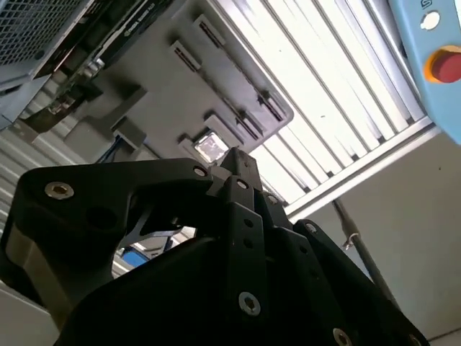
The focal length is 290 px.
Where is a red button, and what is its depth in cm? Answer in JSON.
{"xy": [447, 64], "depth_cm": 27.7}
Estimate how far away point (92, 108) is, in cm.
34.9
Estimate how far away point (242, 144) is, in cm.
36.1
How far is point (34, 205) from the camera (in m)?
0.064
